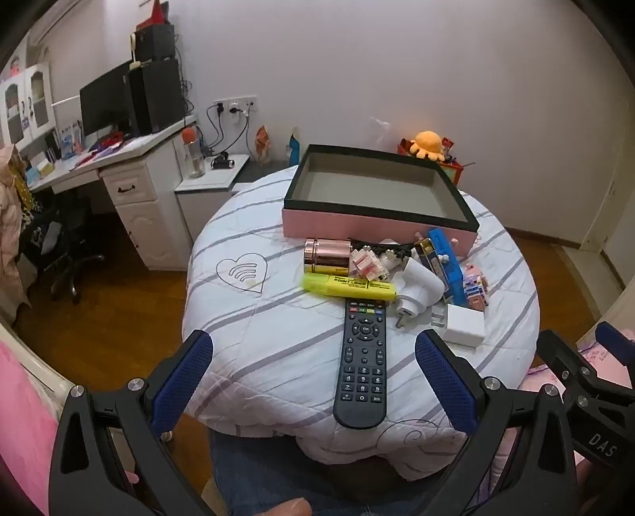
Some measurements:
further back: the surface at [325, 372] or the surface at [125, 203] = The surface at [125, 203].
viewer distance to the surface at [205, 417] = 0.26 meters.
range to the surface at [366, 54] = 0.87 meters.
